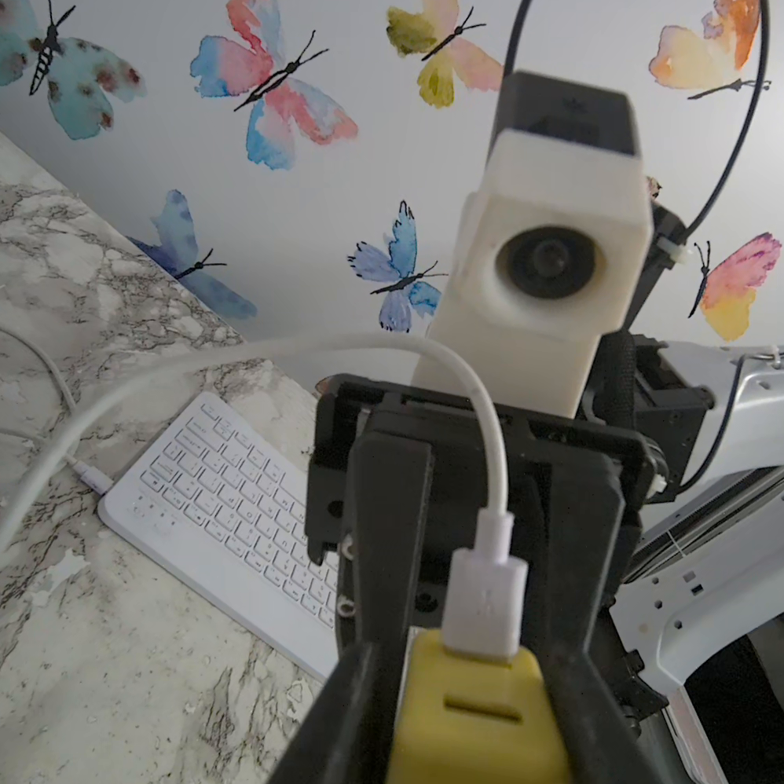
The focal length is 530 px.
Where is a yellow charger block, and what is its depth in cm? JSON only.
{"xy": [478, 767], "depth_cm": 6.5}
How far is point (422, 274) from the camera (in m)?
0.616
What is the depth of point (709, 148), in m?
0.554
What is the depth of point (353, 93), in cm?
52.8
